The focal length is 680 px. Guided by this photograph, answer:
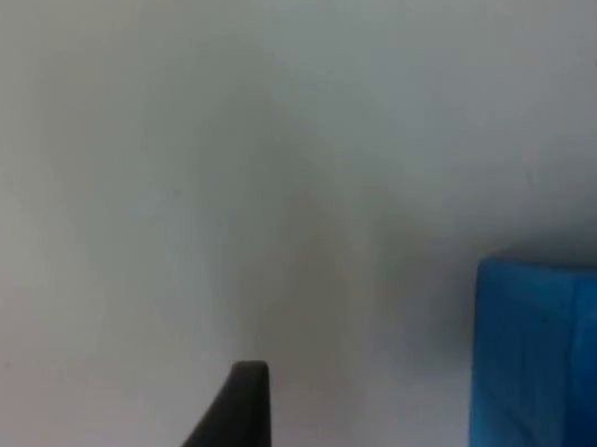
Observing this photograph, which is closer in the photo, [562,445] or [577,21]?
[562,445]

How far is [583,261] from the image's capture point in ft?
0.456

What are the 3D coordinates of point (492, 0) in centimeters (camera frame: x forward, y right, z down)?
(14.0, 3.9, -4.5)

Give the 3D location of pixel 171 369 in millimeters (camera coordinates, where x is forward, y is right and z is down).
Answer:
(142, -26, 30)

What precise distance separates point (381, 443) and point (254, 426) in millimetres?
53

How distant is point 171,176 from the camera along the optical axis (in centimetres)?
14.2

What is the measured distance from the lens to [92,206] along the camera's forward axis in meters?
0.142

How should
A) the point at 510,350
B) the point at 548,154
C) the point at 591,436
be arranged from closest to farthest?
the point at 591,436, the point at 510,350, the point at 548,154

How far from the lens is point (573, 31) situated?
0.139 metres

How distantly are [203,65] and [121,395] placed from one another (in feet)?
0.232

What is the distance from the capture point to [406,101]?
0.140 meters

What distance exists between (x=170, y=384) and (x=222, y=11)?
0.078 meters

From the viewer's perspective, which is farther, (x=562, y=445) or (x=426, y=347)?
(x=426, y=347)

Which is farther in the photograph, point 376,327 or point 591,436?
point 376,327

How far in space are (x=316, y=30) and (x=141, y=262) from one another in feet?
0.197

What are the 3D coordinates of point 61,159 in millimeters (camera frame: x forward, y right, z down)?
(143, -49, -13)

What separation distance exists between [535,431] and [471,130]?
63 millimetres

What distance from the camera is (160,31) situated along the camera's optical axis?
0.142m

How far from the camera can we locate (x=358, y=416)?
5.51 inches

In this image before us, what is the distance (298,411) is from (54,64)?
0.088 m

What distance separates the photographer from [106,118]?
0.467ft

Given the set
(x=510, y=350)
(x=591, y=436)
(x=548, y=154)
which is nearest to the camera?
(x=591, y=436)

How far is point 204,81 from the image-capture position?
0.142 m
